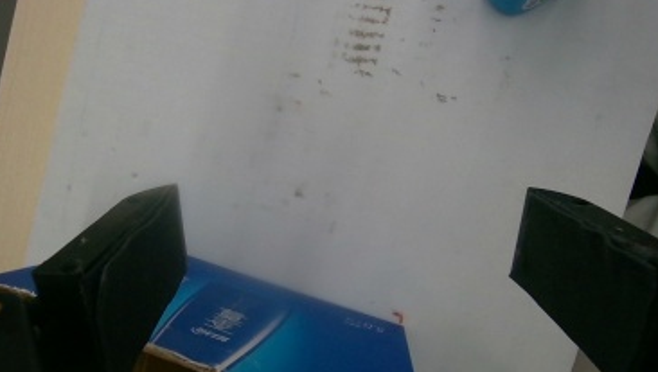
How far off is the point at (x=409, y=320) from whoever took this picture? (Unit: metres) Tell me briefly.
From the viewpoint of this photo, the point at (x=409, y=320) is 0.330 metres away.
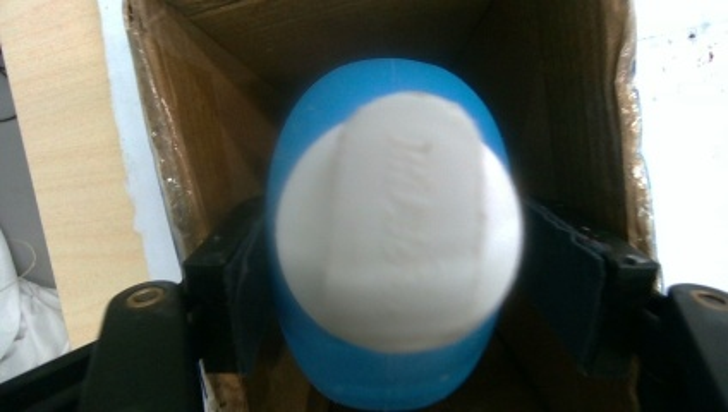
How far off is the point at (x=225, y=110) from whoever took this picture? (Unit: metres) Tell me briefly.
From the viewpoint of this photo, the point at (x=225, y=110) is 0.104 metres away.
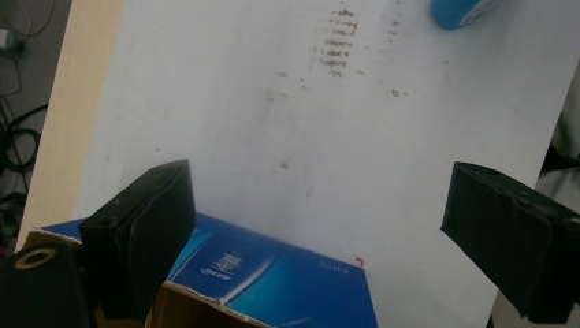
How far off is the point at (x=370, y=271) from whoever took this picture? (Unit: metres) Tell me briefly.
From the viewpoint of this photo, the point at (x=370, y=271) is 0.323 metres away.
